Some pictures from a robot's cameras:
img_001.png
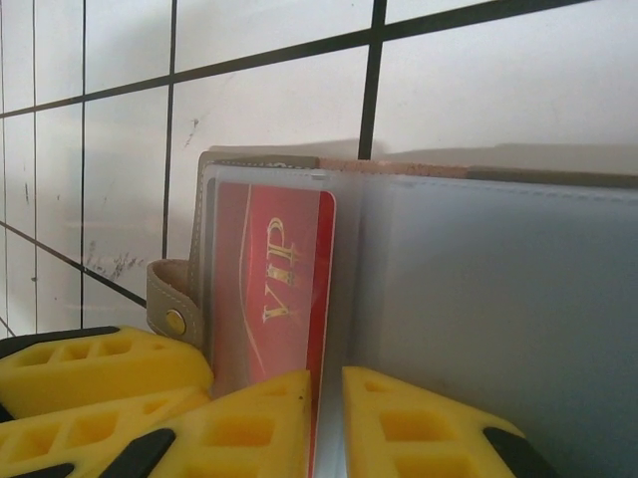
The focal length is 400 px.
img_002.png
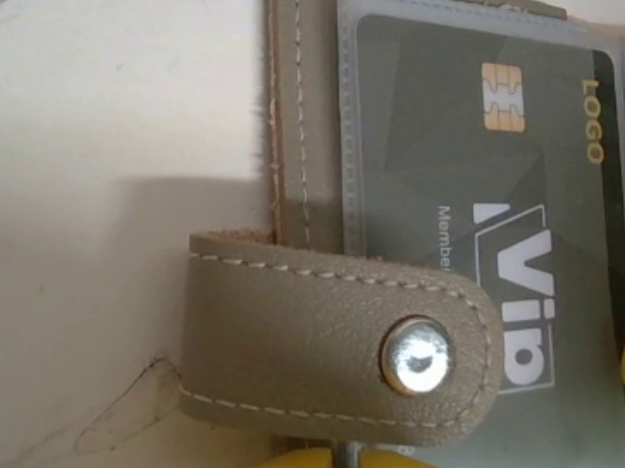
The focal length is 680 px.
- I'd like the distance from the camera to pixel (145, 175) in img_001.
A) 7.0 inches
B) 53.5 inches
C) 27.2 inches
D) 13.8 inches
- A)
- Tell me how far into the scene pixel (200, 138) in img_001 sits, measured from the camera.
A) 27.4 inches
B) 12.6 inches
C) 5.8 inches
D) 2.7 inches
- C)
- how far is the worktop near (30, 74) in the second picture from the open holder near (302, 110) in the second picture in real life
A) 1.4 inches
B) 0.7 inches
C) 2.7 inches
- A)
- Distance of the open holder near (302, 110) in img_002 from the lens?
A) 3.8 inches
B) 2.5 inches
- A)
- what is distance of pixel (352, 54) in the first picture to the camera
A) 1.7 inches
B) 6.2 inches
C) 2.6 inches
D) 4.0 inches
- D)
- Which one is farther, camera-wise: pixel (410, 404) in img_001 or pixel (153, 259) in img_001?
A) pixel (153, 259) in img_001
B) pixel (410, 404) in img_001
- A)
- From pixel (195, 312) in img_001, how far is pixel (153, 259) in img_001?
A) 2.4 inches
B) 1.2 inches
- A)
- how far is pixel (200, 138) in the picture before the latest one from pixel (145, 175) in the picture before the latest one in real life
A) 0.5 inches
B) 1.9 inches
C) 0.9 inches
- B)
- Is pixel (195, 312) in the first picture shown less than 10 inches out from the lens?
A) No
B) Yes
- B)
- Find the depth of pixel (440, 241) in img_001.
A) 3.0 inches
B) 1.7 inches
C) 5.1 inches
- A)
